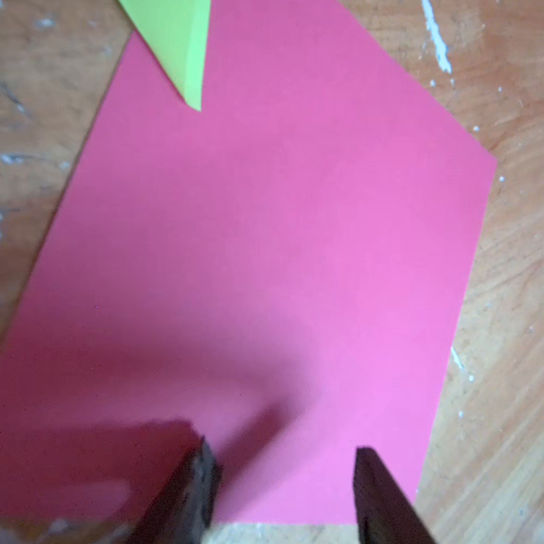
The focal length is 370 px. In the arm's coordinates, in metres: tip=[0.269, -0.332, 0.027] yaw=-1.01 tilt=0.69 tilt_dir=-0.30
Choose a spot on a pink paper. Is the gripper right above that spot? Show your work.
Pink paper: pixel (256, 259)
Going straight down, the gripper lands at: (255, 452)
Offset right in the image ≈ 0.001 m
Offset up in the image ≈ 0.050 m
Image right, in the arm's axes = (cos(yaw), sin(yaw)) = (cos(-1.01), sin(-1.01)) = (0.532, -0.847)
Image up, in the arm's axes = (-sin(yaw), cos(yaw)) = (0.847, 0.532)
Move = offset right * image right + offset up * image up = 0.001 * (0.532, -0.847) + 0.050 * (0.847, 0.532) = (0.043, 0.026) m
Goal = tip + move = (0.269, -0.332) + (0.043, 0.026) = (0.312, -0.306) m
Length of the move = sqrt(0.043^2 + 0.026^2) = 0.050 m
Lined up (within 0.02 m)? 0.050 >= 0.02, so no
